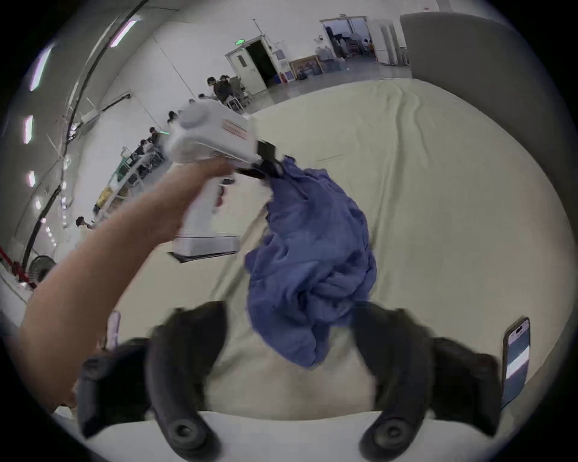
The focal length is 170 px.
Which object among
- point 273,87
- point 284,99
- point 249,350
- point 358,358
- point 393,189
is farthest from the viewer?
point 273,87

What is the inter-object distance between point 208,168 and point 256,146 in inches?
3.25

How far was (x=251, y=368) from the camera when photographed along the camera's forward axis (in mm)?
198

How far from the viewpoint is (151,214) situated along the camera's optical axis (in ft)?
0.457

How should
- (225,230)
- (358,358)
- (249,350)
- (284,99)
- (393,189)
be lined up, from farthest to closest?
(284,99), (225,230), (393,189), (249,350), (358,358)

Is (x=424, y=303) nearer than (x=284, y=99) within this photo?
Yes

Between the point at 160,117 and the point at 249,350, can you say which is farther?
the point at 160,117

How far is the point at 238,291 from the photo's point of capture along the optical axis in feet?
0.926

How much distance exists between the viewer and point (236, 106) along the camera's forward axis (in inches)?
153.09

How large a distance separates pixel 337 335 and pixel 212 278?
25.8 centimetres

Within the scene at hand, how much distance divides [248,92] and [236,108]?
1.597 metres

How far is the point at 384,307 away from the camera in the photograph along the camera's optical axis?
7.39 inches

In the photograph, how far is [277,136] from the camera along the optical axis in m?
0.573

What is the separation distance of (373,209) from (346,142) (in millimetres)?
239

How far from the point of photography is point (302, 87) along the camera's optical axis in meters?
3.393

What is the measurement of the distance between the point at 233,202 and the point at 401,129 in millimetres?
512

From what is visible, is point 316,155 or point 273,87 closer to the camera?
point 316,155

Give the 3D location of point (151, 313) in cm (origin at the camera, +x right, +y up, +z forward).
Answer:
(-37.7, -22.6, 33.2)

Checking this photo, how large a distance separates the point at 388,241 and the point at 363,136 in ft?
1.055

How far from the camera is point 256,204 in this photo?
39.0 centimetres

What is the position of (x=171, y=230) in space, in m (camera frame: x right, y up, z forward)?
(-0.123, 0.001, 0.152)

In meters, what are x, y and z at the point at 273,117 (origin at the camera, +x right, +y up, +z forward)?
(-0.079, 0.579, 0.743)

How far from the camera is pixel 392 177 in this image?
0.948ft
